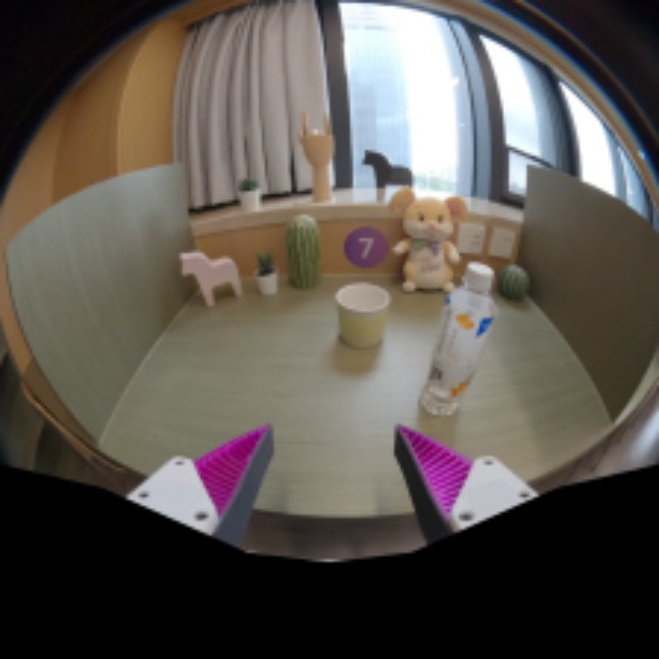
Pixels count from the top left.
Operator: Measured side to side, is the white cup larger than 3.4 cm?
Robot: Yes
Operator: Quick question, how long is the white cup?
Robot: Approximately 11.7 cm
